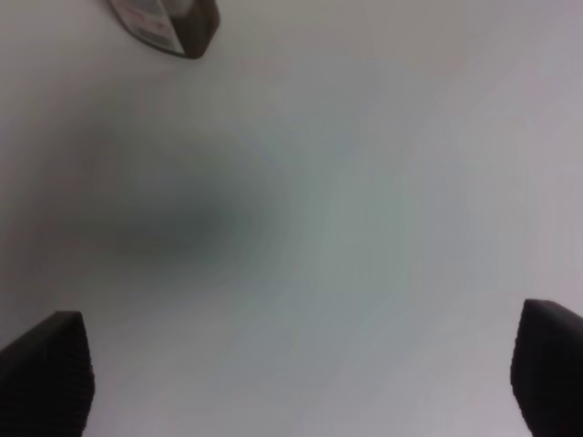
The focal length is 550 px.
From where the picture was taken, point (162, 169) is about 310 mm away.
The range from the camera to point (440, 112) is 320 mm.
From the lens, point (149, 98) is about 321 mm away.
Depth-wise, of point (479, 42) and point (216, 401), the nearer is point (216, 401).
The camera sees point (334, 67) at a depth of 328 mm.
